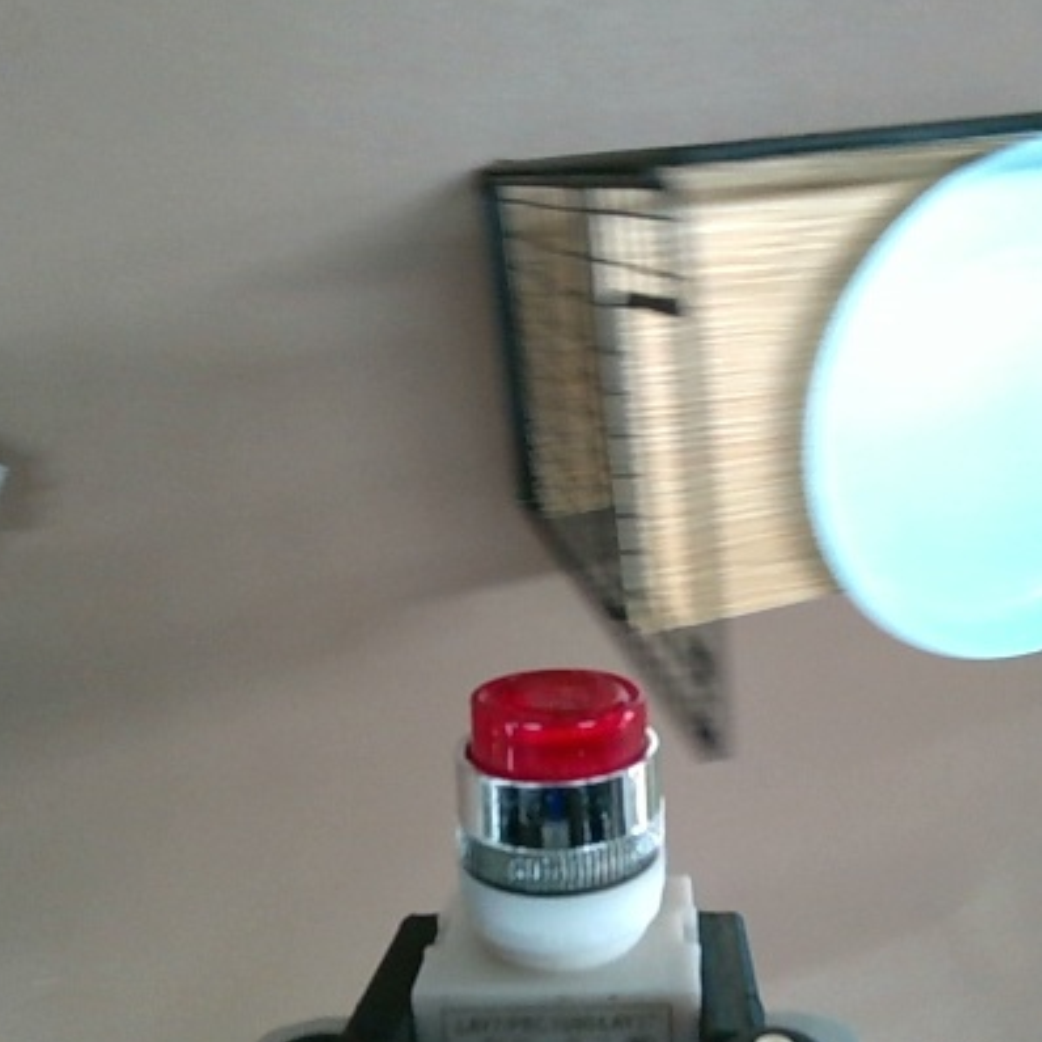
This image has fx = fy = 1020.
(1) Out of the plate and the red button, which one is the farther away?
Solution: The plate
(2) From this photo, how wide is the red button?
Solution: 2.2 cm
